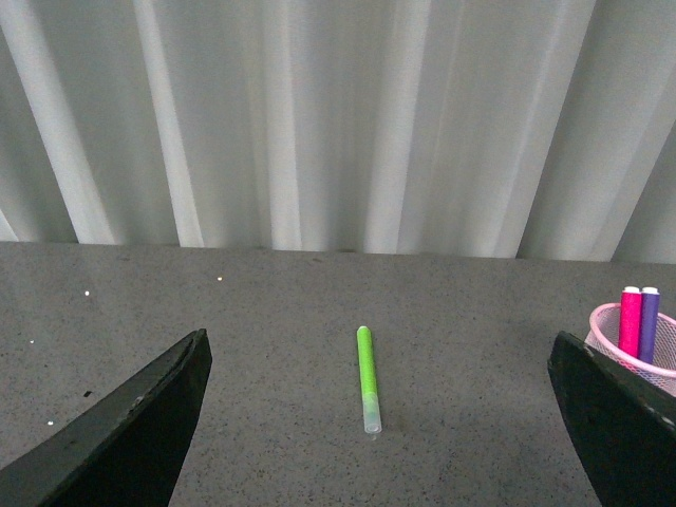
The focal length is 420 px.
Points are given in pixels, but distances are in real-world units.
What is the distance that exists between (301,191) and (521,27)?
34.0 cm

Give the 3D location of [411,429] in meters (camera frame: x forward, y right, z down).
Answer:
(0.392, 0.069, 0.159)

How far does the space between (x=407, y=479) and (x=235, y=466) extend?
0.14m

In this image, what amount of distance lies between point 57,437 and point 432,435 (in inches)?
14.67

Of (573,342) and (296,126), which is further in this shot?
(296,126)

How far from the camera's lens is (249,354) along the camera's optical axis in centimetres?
46.7

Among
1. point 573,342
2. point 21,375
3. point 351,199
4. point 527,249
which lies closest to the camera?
point 573,342

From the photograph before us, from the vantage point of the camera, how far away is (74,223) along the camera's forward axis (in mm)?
639

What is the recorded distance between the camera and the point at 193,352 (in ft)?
0.29

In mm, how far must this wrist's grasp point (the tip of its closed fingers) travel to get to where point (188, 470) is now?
320

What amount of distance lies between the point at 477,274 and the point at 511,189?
0.429ft

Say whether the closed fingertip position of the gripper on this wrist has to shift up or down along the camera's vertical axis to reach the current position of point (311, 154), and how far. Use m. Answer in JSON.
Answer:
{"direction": "up", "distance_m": 0.164}

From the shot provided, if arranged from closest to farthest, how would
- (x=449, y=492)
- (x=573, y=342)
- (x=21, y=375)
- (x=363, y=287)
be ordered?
(x=573, y=342), (x=449, y=492), (x=21, y=375), (x=363, y=287)

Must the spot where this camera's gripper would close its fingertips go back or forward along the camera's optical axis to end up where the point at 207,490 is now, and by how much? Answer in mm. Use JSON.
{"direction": "forward", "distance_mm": 233}

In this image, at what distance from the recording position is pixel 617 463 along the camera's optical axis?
7.8 cm

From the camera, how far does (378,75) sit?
535 millimetres

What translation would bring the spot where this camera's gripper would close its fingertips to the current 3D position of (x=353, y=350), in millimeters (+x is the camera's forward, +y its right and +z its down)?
(376, 9, 81)

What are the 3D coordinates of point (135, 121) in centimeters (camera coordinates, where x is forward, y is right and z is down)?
(58.3, -28.1, -19.2)

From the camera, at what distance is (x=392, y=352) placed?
477mm

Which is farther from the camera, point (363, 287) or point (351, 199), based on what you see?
point (351, 199)

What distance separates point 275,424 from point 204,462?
2.68 inches

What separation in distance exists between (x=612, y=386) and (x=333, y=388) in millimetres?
372

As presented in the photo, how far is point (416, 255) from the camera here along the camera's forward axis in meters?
0.67

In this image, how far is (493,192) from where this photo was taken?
61.3cm

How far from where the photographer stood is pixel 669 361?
0.41 meters

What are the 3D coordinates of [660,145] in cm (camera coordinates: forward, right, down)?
(56.6, 43.8, -15.5)

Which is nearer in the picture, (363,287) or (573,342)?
(573,342)
